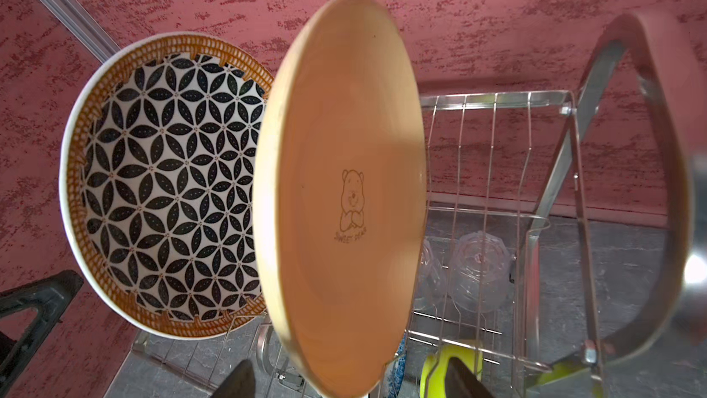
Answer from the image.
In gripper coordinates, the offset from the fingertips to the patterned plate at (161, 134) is 12.5cm to the left, 4.4cm up and 14.1cm forward.
